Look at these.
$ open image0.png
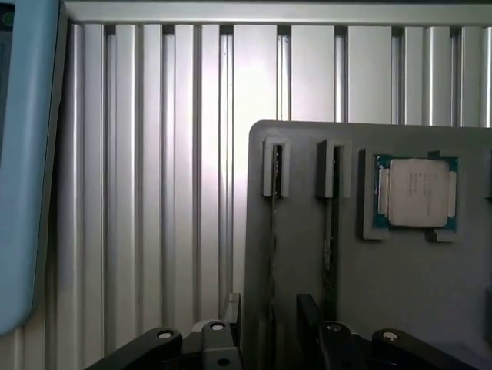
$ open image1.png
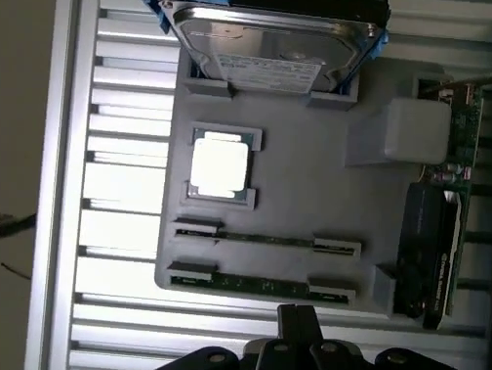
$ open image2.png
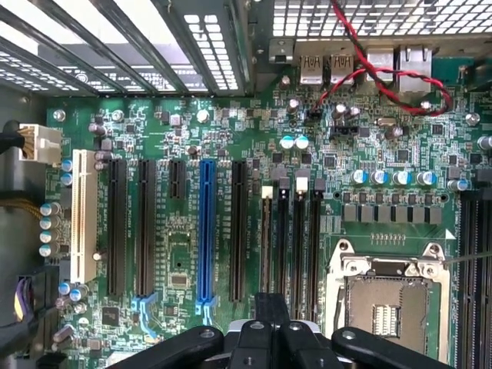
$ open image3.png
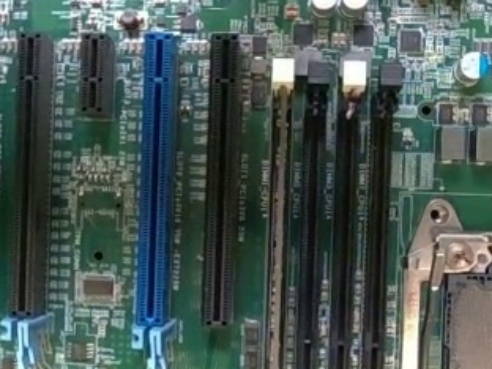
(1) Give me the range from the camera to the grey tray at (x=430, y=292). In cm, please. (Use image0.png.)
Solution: 20.1 centimetres
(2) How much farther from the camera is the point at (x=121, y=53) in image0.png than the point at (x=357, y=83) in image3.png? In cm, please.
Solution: 2.7 centimetres
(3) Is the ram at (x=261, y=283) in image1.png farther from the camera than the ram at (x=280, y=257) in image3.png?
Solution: Yep
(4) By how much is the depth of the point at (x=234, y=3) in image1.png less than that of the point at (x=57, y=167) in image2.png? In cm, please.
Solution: 4.5 centimetres
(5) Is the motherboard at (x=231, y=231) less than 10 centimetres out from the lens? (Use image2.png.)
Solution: Nope
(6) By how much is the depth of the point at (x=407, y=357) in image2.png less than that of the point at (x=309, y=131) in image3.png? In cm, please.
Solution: 10.6 centimetres
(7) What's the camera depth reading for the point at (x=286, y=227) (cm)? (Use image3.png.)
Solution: 19.5 centimetres
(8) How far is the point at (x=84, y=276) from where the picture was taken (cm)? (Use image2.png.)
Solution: 19.3 centimetres
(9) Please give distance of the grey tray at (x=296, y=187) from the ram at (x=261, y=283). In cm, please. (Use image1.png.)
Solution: 8.1 centimetres
